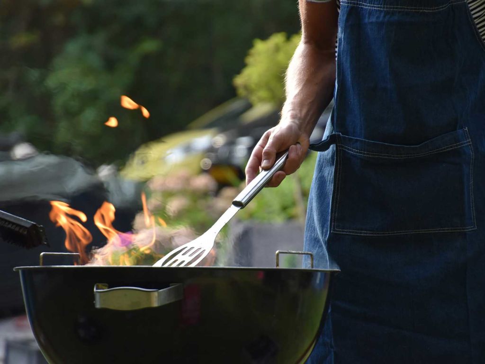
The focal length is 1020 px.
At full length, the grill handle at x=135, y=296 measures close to 0.14 meters.
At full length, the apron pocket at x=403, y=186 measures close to 0.27 meters.
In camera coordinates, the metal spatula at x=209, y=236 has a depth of 1.83 meters.
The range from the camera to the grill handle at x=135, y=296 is 1.61 meters.
